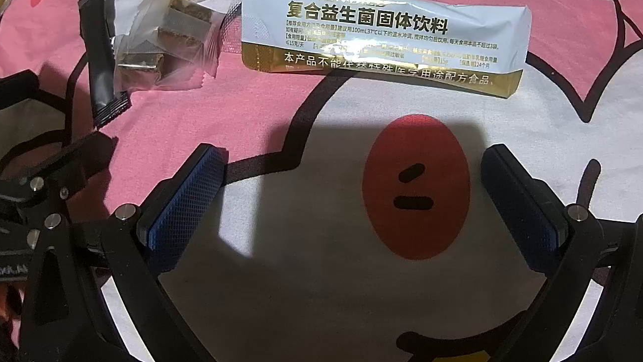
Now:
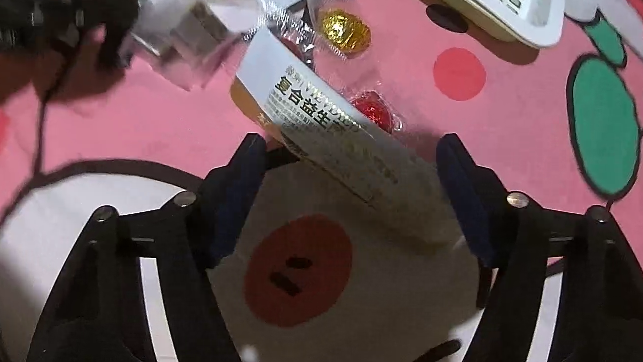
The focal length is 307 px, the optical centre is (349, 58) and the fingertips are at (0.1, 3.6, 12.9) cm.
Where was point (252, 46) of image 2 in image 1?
[244, 1]
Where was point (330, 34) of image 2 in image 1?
out of view
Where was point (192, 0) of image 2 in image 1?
[164, 0]
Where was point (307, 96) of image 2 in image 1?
[322, 4]
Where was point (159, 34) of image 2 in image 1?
[147, 49]
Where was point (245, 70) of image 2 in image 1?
[249, 28]
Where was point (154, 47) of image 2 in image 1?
[148, 64]
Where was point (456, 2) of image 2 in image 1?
out of view
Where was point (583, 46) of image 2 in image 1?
out of view
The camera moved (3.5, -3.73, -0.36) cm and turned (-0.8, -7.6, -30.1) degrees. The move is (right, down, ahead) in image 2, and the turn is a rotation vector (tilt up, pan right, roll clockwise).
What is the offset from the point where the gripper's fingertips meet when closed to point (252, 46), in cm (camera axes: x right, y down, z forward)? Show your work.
In image 1: (244, 1)
Lens distortion: small
Without the rotation = (244, 1) rotated by (0.8, 7.6, 30.1) degrees = (328, -35)
Disparity in y = -35 − 46 = -81 px
Pixels from centre = -35 − 58 = -93 px
Depth = (focal length × move down − pixels from centre × move ahead) ÷ disparity = (307 × (-3.73) − (-93) × (-0.36)) ÷ (-81) = (-1145.11 − 33.48) ÷ (-81) = -1178.59 ÷ (-81) = 14.6 cm
Right of the camera ≈ -4.8 cm
Down from the camera ≈ -0.6 cm
Offset = (right, down, depth) − fingertips = (-4.8, -0.6, 14.6) − (0.1, 3.6, 12.9) = (-4.9, -4.2, 1.7) cm
Between the fingers? no
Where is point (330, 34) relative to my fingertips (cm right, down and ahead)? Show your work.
In image 1: out of view, so can't triangulate
Depth ≈ 16.2 cm
Right of the camera = (x − centre x) × depth ÷ focal length = (330 − 349) × 16.2 ÷ 307 = -1.0 cm
Down from the camera = (y − centre y) × depth ÷ focal length = (34 − 58) × 16.2 ÷ 307 = -1.3 cm
Offset = (right, down, depth) − fingertips = (-1.0, -1.3, 16.2) − (0.1, 3.6, 12.9) = (-1.1, -4.9, 3.3) cm
Between the fingers? no
